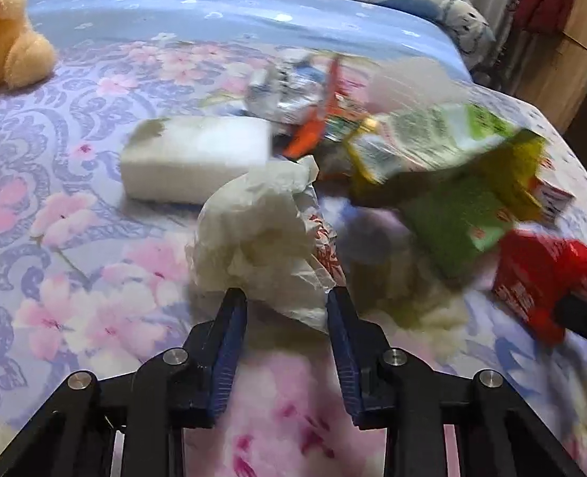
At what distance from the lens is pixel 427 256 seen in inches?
6.78

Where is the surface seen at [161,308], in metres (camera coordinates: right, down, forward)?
(-0.058, 0.032, 0.135)

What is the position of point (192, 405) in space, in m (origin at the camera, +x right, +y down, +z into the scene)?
(-0.023, 0.039, 0.067)

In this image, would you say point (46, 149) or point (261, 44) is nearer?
point (46, 149)

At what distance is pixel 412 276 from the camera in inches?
6.43

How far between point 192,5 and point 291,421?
2.492 feet

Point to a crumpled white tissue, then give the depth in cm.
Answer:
(257,232), 11.1 cm

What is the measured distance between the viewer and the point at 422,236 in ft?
0.574

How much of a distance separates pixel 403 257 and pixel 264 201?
0.318 feet

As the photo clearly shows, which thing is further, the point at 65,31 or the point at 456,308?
the point at 65,31

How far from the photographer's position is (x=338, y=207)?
0.184m

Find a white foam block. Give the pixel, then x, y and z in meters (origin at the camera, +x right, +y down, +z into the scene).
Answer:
[194,158], at (-0.049, -0.039, 0.153)

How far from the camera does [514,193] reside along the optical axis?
0.163 metres

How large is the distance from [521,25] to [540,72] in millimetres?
358

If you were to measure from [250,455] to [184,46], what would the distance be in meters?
0.359

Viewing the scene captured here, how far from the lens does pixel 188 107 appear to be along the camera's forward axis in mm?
225

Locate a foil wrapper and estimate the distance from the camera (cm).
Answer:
[284,94], 18.8 cm

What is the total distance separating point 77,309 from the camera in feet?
0.411

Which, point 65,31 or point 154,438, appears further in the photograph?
point 65,31

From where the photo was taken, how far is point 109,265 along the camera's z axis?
0.141 m
